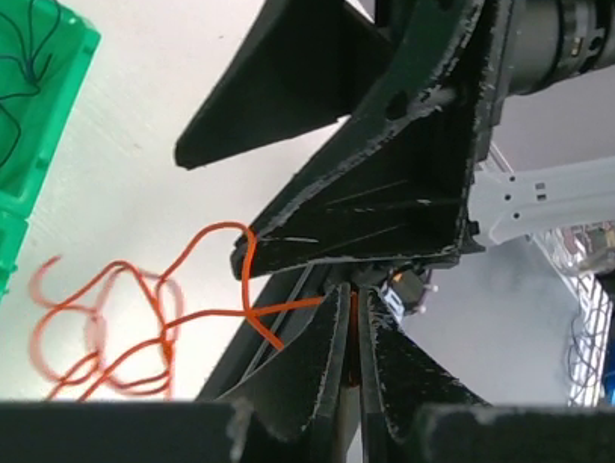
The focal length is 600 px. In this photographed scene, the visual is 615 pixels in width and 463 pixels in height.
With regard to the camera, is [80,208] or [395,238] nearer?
[395,238]

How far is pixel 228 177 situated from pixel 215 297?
113 millimetres

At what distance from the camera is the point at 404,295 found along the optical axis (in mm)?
682

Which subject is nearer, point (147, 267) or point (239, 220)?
point (147, 267)

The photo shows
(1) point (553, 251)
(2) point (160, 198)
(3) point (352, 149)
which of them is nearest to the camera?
(3) point (352, 149)

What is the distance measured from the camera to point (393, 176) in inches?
8.07

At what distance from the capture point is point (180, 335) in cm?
49.9

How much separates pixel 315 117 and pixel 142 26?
329 mm

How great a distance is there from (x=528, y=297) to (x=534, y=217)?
15.35 inches

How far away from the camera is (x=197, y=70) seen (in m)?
0.564

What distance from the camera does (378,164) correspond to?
0.199 m

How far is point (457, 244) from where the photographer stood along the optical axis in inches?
8.56

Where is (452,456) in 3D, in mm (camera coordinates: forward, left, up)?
(34, -9, -13)

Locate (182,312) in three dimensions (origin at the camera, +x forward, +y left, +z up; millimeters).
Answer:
(504, 103, -67)

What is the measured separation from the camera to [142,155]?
510 mm

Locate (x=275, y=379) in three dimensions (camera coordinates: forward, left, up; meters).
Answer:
(0.088, 0.005, -0.022)

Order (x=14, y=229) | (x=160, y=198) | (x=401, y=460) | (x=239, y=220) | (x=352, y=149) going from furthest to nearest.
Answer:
1. (x=239, y=220)
2. (x=160, y=198)
3. (x=14, y=229)
4. (x=352, y=149)
5. (x=401, y=460)

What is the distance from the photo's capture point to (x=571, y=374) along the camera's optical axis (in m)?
0.907

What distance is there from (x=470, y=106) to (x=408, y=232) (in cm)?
5.6

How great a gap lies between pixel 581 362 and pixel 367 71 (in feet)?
2.775

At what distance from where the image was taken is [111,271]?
1.548ft

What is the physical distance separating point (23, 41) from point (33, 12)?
0.088 feet

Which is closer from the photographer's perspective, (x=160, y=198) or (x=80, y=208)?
(x=80, y=208)
